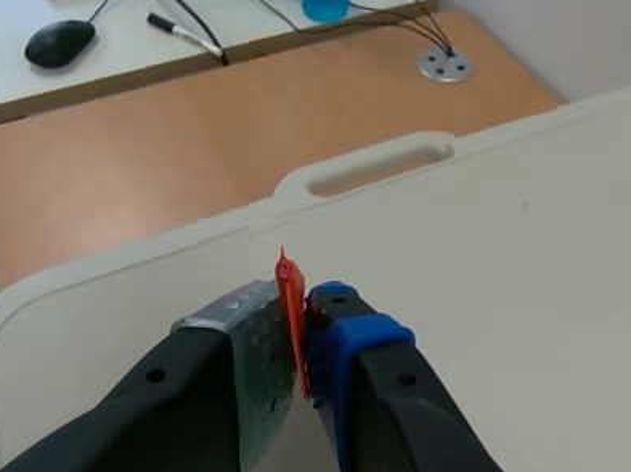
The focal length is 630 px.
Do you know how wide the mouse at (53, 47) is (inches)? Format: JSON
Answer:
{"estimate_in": 2.1}
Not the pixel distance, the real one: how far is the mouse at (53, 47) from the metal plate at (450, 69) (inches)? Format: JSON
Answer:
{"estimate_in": 19.9}
